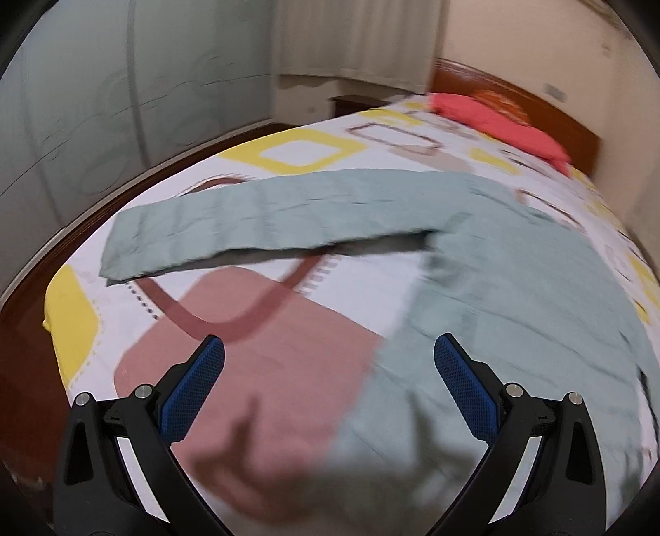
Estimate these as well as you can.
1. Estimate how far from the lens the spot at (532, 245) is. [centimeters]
28
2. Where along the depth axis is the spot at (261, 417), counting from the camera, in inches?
6
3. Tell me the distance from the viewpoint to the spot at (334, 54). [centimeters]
146
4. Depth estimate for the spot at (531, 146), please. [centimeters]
87
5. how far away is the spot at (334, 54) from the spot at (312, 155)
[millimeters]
1789
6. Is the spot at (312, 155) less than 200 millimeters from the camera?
no
